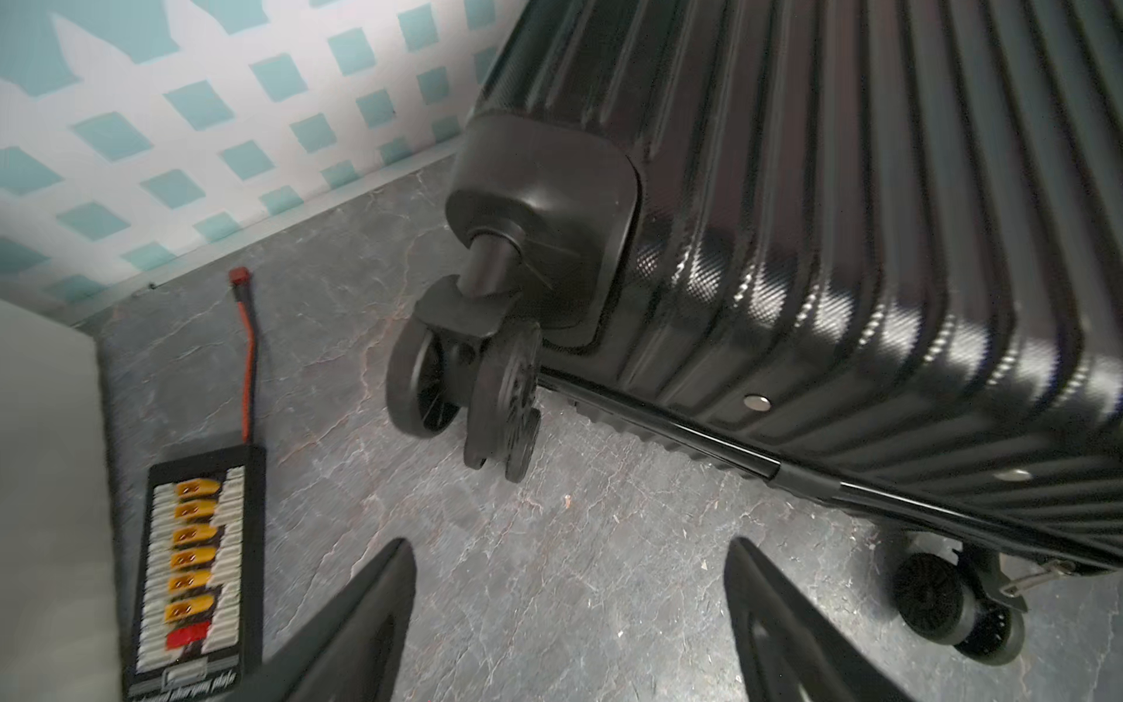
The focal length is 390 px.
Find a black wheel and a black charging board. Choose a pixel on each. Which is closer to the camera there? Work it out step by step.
Black wheel: pixel (423, 413), depth ≈ 13.9 cm
Black charging board: pixel (196, 615), depth ≈ 25.1 cm
Depths: 13.9 < 25.1
Answer: black wheel
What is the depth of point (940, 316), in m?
0.116
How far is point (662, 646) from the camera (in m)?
0.278
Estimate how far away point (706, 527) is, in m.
0.305
